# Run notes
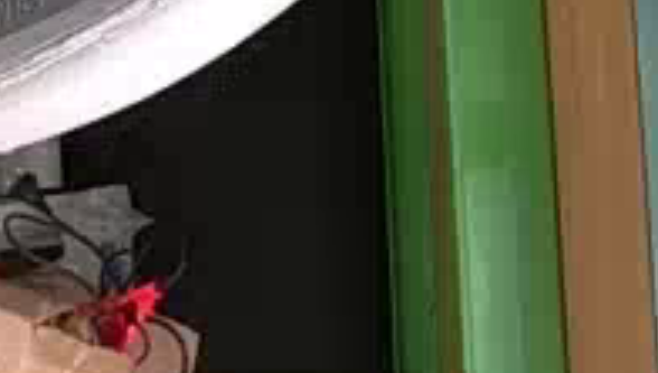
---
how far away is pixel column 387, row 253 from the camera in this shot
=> roughly 4.1 ft
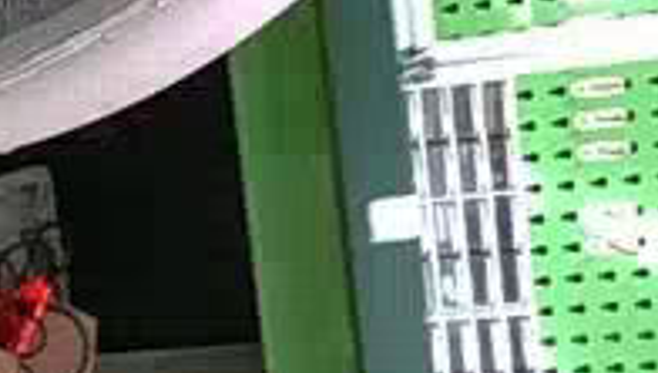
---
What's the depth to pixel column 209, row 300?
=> roughly 4.2 ft
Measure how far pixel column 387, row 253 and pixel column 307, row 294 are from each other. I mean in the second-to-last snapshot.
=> roughly 0.5 ft
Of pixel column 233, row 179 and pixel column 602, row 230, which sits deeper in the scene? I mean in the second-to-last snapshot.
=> pixel column 233, row 179
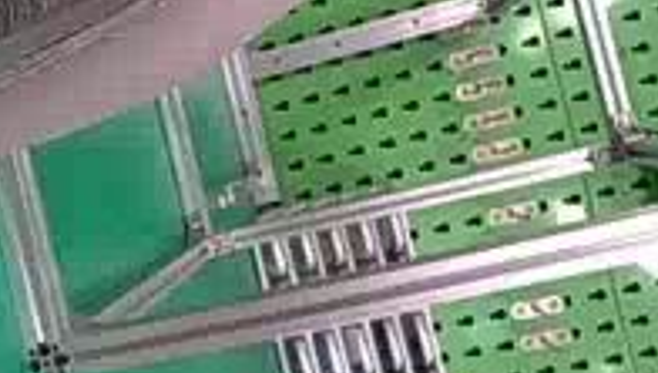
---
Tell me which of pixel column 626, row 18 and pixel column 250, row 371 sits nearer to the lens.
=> pixel column 250, row 371
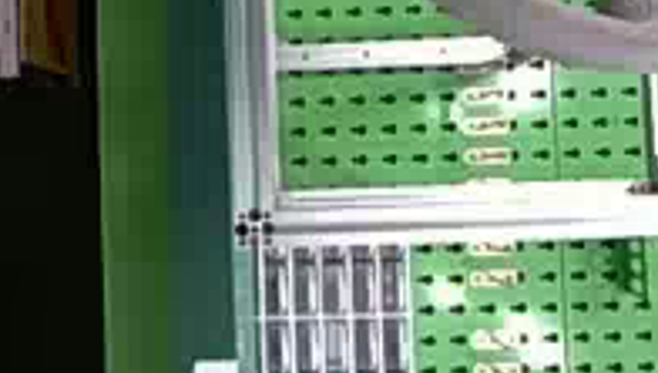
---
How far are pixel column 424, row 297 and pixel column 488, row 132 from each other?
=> roughly 1.0 ft
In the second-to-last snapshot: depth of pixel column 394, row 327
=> roughly 3.4 ft
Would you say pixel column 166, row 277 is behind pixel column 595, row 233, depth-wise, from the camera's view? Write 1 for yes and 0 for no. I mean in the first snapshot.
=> 1
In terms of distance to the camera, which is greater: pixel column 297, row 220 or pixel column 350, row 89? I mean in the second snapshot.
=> pixel column 297, row 220
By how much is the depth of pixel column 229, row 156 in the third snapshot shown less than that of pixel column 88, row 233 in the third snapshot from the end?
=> 0.7 ft
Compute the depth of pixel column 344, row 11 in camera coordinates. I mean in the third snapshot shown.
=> roughly 3.8 ft
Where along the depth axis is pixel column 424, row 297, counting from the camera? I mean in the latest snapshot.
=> roughly 4.1 ft
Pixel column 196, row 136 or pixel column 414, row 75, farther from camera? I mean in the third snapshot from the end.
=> pixel column 196, row 136
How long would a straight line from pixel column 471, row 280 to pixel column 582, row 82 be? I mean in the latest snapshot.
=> roughly 1.2 ft
